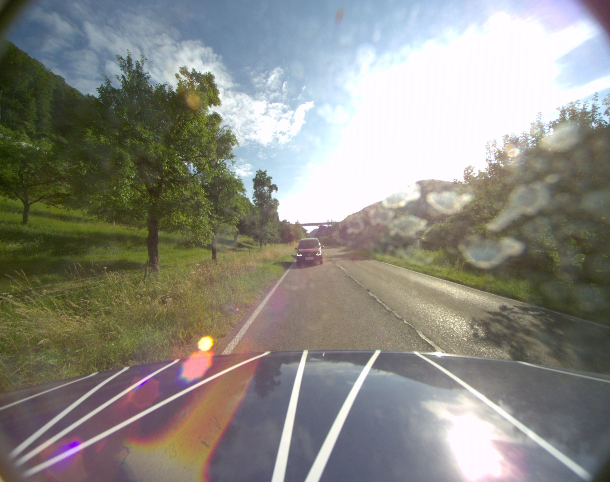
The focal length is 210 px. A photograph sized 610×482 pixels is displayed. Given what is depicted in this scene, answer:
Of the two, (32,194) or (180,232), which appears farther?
(32,194)

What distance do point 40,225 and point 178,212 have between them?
14022 mm

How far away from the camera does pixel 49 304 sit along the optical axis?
15.8 ft

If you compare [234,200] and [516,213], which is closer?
[516,213]

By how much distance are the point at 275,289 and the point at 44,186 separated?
668 inches

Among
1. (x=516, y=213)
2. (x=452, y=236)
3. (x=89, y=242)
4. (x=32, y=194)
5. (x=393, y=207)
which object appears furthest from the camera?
(x=393, y=207)

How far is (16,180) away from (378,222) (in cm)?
2889

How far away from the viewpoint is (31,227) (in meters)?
12.3

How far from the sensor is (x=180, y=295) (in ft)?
19.7

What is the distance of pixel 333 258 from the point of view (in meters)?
19.5

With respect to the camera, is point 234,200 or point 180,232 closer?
point 180,232

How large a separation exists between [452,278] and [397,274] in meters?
2.21

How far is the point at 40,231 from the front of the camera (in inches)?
466

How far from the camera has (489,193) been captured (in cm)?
798

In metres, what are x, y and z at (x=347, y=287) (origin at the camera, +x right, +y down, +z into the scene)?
(1.42, 1.54, 7.43)

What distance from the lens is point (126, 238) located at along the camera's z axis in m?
15.0

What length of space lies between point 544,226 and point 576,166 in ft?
5.83

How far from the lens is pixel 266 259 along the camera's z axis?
1532cm

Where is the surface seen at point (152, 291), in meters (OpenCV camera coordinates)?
(-4.30, 1.33, 5.98)

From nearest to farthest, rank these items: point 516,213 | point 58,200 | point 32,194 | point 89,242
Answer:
point 516,213 < point 89,242 < point 32,194 < point 58,200

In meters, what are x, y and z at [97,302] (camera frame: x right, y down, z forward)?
(-4.48, 1.26, 4.60)

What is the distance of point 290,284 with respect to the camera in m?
8.62

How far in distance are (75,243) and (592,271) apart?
22120 millimetres
